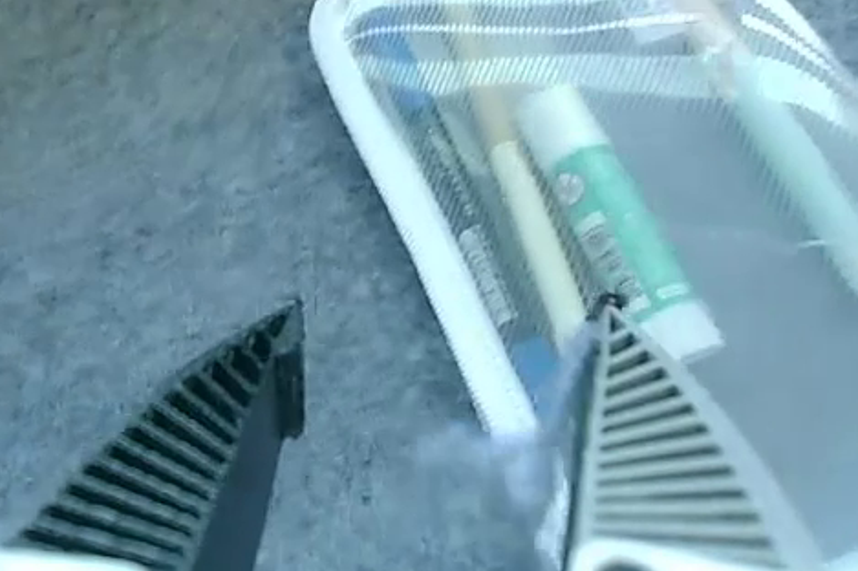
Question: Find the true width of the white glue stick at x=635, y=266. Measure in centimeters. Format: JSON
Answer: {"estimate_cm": 2.0}

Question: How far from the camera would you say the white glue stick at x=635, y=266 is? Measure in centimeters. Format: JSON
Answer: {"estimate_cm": 21.2}

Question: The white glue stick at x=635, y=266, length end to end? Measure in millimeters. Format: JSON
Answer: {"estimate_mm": 85}

